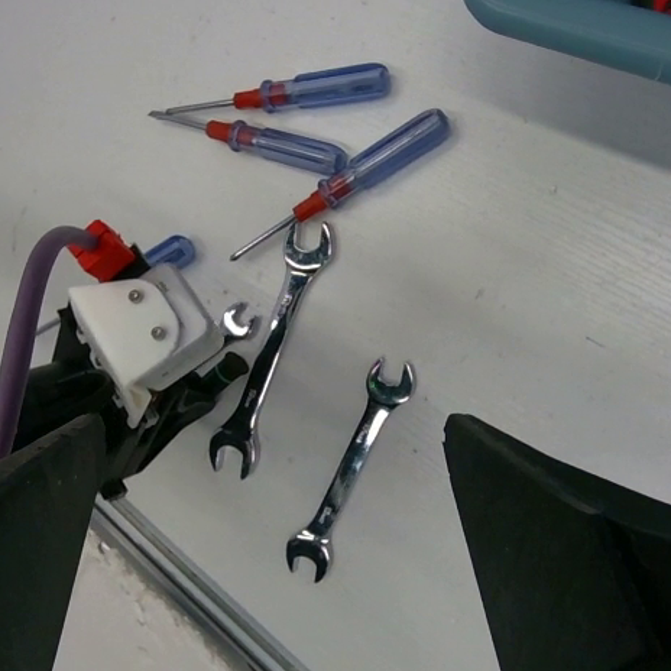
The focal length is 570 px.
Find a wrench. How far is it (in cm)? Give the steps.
Location: (308, 544)
Edges: (307, 558), (391, 383)
Size in the image = sqrt((391 - 307)^2 + (558 - 383)^2) = 194 px
Physical size ≈ 12.7 cm
Distance = focal length * physical size / size in the image = 570 * 12.7 / 194 = 37.3 cm
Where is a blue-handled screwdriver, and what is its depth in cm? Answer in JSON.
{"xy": [427, 129], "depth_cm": 31.4}
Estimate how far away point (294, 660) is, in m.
0.376
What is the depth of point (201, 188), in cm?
40.3
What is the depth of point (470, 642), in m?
0.321
